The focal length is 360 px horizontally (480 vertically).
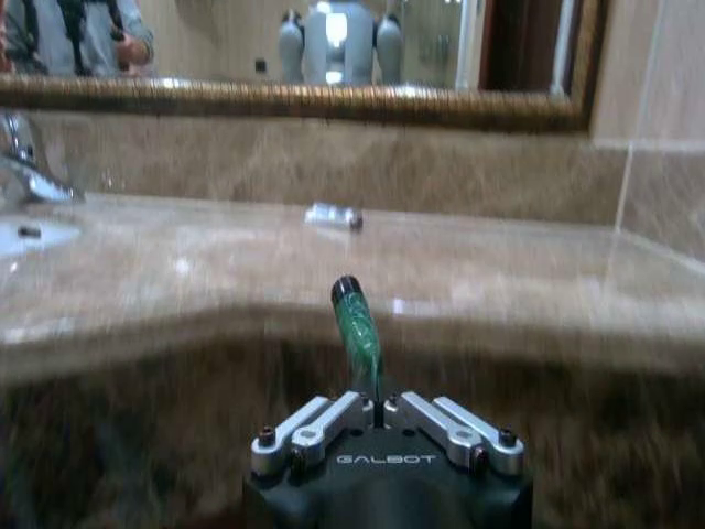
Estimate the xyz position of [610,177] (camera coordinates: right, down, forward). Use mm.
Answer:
(476, -130, 664)

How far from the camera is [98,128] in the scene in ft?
2.418

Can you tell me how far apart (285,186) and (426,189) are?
28.1 centimetres

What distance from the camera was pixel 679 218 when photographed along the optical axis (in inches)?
20.76

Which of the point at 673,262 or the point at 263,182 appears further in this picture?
the point at 263,182

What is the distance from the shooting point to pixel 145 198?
755 mm

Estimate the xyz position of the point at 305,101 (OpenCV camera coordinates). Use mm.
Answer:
(-94, -239, 677)

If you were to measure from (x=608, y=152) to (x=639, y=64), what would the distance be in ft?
0.380

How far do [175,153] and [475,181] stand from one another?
60.2cm

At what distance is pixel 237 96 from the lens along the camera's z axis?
68.6 cm

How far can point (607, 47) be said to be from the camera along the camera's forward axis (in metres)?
0.621

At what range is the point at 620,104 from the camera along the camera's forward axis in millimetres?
638

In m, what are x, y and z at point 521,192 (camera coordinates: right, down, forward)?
(0.318, -0.113, 0.686)

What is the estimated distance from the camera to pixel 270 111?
69.3 cm

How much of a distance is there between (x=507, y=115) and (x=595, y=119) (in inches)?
6.18

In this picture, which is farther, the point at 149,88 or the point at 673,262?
the point at 149,88

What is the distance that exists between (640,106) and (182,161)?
86.5 cm

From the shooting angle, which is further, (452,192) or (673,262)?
(452,192)

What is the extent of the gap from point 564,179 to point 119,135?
0.887 metres

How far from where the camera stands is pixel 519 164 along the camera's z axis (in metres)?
0.677

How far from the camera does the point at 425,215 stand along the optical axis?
2.333ft
